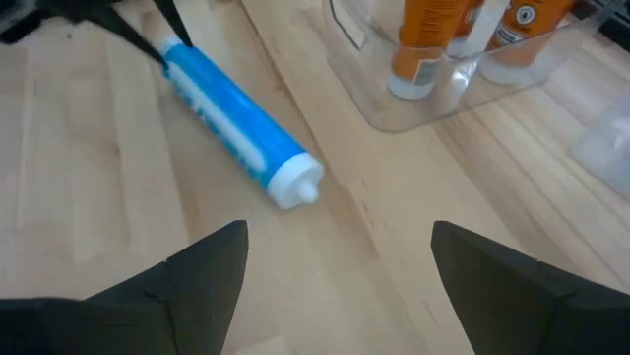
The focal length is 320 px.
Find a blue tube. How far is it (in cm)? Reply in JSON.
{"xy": [281, 166], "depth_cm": 24.0}
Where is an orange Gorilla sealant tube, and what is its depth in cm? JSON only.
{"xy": [533, 16], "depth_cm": 28.3}
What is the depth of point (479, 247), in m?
0.083
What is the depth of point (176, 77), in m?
0.283
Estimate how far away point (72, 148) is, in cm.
32.1
